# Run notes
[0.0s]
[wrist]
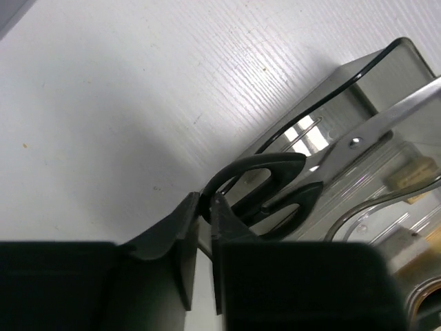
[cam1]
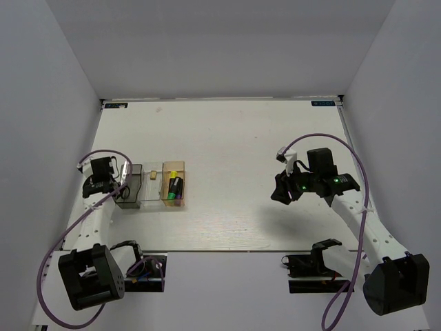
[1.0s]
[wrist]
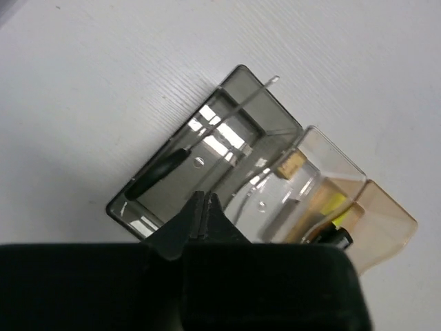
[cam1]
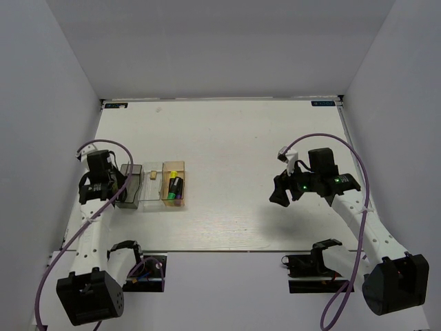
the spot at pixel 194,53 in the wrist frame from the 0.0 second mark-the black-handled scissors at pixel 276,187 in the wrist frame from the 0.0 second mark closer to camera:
the black-handled scissors at pixel 276,187 in the wrist frame from the 0.0 second mark
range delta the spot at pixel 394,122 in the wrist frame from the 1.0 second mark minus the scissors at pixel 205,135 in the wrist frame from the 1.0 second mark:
0.053m
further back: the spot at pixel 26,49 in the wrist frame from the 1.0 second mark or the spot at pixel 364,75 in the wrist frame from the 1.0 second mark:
the spot at pixel 364,75 in the wrist frame from the 1.0 second mark
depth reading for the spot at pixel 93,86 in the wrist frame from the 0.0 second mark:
0.202m
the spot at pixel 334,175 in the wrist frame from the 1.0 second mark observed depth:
0.319m
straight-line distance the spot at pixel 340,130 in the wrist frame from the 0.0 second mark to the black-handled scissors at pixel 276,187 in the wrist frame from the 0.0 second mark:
0.096m
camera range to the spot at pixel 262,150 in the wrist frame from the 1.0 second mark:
0.298m
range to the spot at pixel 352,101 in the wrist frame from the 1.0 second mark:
0.320m
